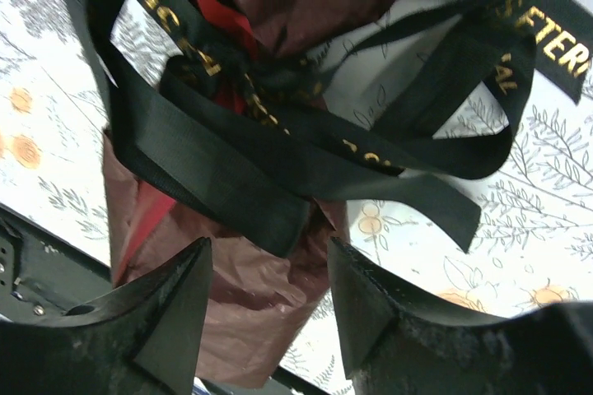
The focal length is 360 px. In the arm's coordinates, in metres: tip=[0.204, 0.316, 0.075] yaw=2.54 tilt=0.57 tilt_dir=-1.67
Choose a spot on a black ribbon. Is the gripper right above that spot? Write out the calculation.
Black ribbon: pixel (289, 156)
Where the gripper would land: (269, 245)
Gap right in the picture ≈ 0.009 m
Gap up in the picture ≈ 0.039 m
Picture right, in the arm's axes = (cos(yaw), sin(yaw)) = (cos(2.54), sin(2.54)) = (-0.824, 0.566)
Picture up, in the arm's axes = (-sin(yaw), cos(yaw)) = (-0.566, -0.824)
Move = gap right · picture right + gap up · picture up = 0.009 · (-0.824, 0.566) + 0.039 · (-0.566, -0.824) = (-0.029, -0.027) m
New position = tip + move = (0.204, 0.316) + (-0.029, -0.027) = (0.175, 0.289) m
Length of the move = √((-0.029)² + (-0.027)²) = 0.040 m
Lined up (within 0.02 m)? 0.040 ≥ 0.02, so no
